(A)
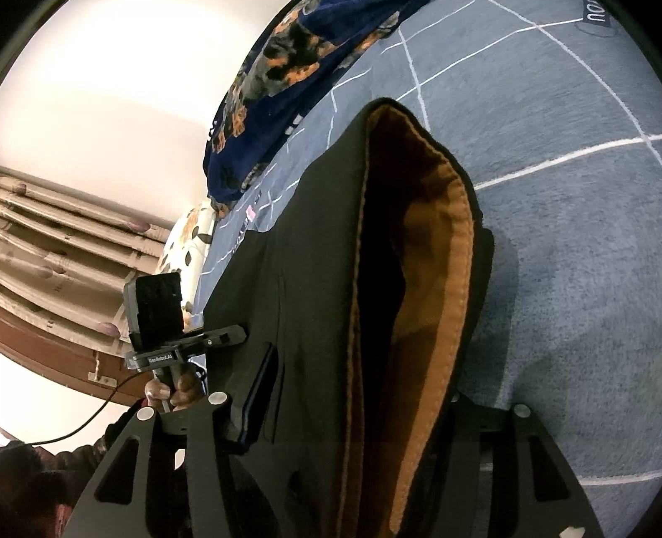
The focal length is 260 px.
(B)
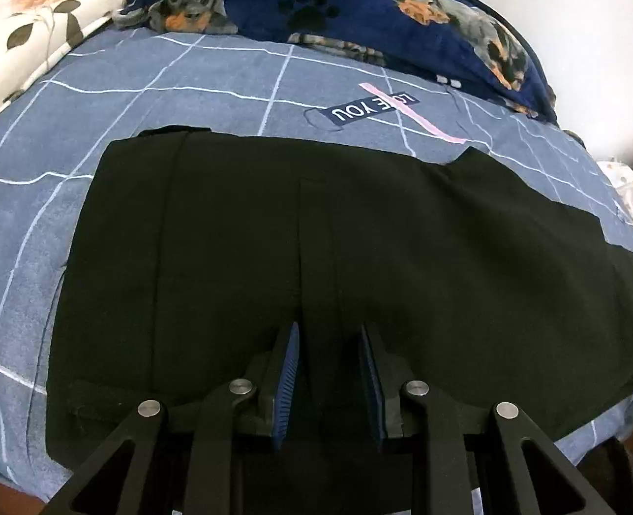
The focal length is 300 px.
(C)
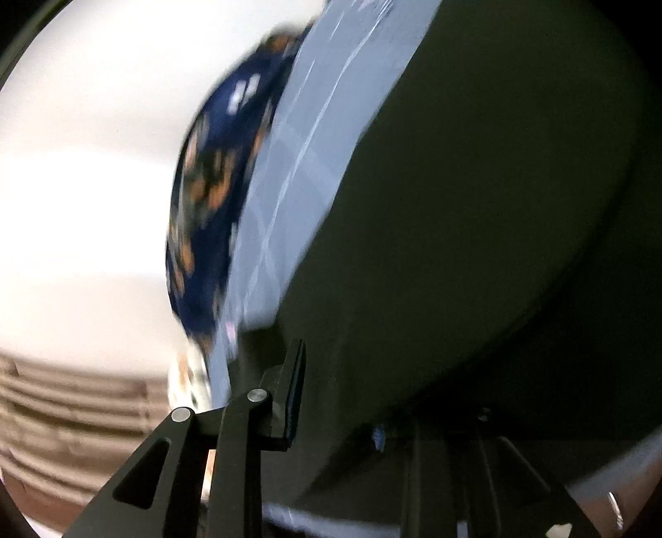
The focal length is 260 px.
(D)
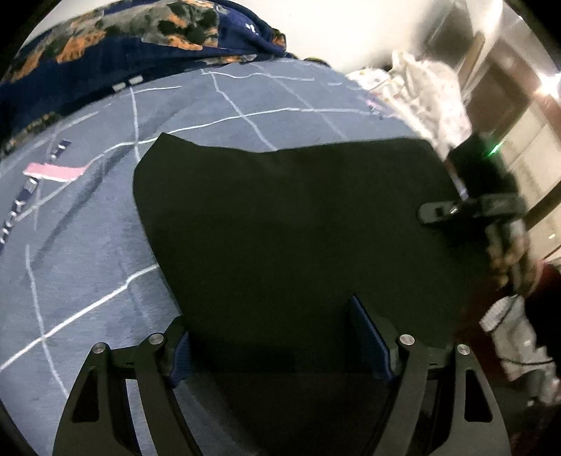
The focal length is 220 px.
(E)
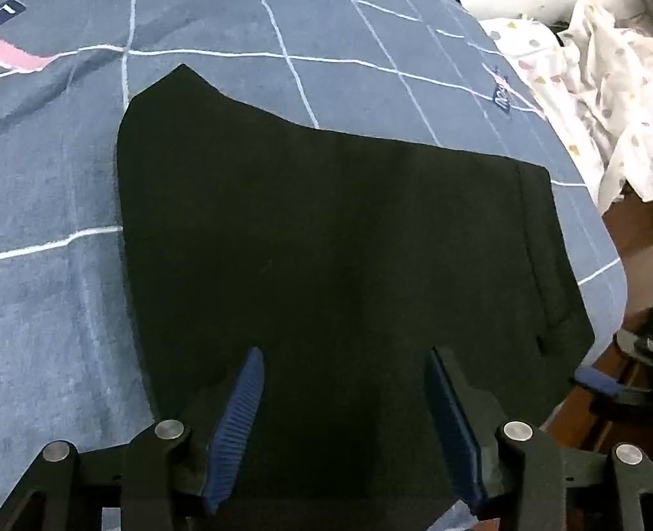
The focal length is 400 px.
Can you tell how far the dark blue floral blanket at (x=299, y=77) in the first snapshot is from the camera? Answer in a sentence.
The dark blue floral blanket at (x=299, y=77) in the first snapshot is at a depth of 318mm.
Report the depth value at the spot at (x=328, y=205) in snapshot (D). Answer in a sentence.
The z-distance from the camera to the spot at (x=328, y=205) in snapshot (D) is 145mm.
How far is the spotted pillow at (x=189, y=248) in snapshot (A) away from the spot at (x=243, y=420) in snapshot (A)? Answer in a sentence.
A string stretched from the spotted pillow at (x=189, y=248) in snapshot (A) to the spot at (x=243, y=420) in snapshot (A) would measure 886mm.
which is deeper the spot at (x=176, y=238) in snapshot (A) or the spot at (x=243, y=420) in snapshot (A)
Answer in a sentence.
Comparing the spot at (x=176, y=238) in snapshot (A) with the spot at (x=243, y=420) in snapshot (A), the object at greater depth is the spot at (x=176, y=238) in snapshot (A).
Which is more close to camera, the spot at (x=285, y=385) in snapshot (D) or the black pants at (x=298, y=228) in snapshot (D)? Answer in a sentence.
Measured from the camera, the closer of the spot at (x=285, y=385) in snapshot (D) and the black pants at (x=298, y=228) in snapshot (D) is the spot at (x=285, y=385) in snapshot (D).
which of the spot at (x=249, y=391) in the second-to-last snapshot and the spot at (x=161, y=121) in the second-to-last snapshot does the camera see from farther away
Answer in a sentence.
For the spot at (x=249, y=391) in the second-to-last snapshot versus the spot at (x=161, y=121) in the second-to-last snapshot, the deeper object is the spot at (x=161, y=121) in the second-to-last snapshot.
